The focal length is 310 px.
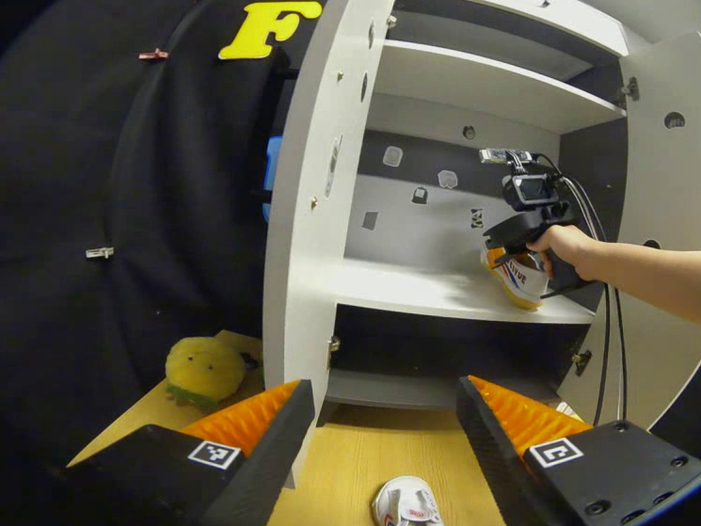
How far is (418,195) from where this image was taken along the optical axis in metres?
0.642

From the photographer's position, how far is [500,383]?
0.482 m

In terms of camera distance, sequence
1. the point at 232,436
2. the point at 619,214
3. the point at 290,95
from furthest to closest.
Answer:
the point at 290,95 > the point at 619,214 > the point at 232,436

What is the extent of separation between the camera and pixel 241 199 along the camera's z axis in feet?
2.496

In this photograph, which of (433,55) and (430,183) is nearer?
(433,55)

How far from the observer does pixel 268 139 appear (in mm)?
719

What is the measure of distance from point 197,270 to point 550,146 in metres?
1.046

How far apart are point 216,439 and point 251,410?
28mm

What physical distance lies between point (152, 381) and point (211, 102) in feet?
3.571

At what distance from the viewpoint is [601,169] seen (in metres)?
0.411

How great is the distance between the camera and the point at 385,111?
594mm

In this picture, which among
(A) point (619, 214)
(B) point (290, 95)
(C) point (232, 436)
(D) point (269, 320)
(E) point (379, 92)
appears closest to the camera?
(C) point (232, 436)

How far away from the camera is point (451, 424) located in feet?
1.667

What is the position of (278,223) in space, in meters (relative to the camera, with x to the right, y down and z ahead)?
(-0.038, -0.023, 0.154)

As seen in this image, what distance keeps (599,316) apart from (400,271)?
40.1cm

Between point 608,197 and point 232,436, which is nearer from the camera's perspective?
point 232,436

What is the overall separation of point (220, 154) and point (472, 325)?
0.834 m

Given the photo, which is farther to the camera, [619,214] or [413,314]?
[413,314]

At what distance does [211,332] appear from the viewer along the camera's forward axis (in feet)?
2.847

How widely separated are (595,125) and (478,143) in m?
0.290

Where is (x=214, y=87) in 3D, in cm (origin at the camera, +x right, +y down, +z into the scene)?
(-42.3, -56.7, 67.7)

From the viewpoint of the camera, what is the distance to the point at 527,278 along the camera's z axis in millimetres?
403

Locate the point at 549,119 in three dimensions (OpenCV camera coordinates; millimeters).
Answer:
(444, -362, 493)
